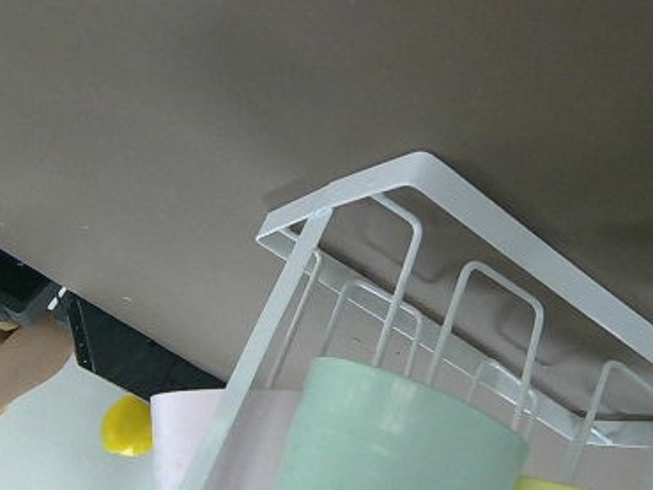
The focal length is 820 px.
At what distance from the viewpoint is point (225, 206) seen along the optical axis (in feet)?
1.321

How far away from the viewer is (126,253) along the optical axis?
0.540 metres

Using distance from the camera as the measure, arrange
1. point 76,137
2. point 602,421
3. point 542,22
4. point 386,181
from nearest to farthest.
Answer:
point 542,22, point 386,181, point 76,137, point 602,421

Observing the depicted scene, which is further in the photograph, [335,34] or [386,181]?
[386,181]

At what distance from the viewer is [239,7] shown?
256 mm

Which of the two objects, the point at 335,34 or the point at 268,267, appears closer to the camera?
the point at 335,34

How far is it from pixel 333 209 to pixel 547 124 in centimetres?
10.6

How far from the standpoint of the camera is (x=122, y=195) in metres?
0.448

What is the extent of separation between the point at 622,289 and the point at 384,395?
0.125 m

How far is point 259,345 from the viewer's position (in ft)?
0.996

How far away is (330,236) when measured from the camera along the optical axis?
1.253 ft

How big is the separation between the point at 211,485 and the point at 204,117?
14.0cm

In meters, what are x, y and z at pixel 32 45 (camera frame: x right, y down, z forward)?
(-0.115, -0.079, 0.338)

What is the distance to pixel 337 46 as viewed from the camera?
0.251 metres

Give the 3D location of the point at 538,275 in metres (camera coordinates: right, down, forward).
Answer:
(0.078, 0.011, 0.296)

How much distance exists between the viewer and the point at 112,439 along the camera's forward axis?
91.4cm

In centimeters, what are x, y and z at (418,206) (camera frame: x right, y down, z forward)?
(3.6, -1.5, 31.9)

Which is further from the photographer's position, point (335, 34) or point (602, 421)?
point (602, 421)

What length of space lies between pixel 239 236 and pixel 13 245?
10.96 inches

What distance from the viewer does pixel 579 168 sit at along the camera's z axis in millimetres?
252

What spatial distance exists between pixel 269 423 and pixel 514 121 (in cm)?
15.2

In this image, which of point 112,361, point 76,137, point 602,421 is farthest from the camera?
point 112,361
